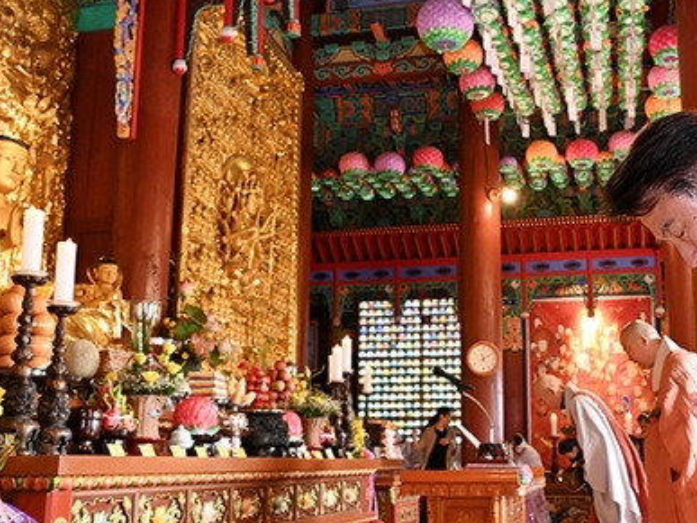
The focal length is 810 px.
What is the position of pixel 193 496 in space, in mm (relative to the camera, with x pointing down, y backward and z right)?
(885, -3124, -575)

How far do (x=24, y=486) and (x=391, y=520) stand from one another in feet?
14.2

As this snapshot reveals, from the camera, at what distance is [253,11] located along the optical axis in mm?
6201

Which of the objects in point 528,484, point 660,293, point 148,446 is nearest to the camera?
point 148,446

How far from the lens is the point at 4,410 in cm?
264

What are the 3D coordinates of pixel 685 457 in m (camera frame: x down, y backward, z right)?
(0.84, -3.33, 1.45)

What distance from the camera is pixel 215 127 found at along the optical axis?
7.06m

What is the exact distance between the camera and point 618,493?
169 inches

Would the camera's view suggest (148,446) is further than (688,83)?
No

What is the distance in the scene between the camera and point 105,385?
3174mm

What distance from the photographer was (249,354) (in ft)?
24.3

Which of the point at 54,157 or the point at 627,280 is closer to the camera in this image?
the point at 54,157

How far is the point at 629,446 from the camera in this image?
459 cm

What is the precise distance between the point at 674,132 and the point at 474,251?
8.22 meters

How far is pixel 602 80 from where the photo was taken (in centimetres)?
696

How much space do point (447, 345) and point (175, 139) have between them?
300 inches

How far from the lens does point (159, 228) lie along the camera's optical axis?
6031 mm

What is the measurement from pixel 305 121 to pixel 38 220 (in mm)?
6386

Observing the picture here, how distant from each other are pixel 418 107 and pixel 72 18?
563 cm

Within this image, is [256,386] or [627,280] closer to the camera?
[256,386]

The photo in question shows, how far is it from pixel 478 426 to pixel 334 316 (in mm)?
5083

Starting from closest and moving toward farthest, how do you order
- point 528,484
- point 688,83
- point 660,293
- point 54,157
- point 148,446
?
point 148,446, point 528,484, point 688,83, point 54,157, point 660,293

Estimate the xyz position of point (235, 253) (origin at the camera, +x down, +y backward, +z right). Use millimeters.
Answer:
(-65, -7208, -961)
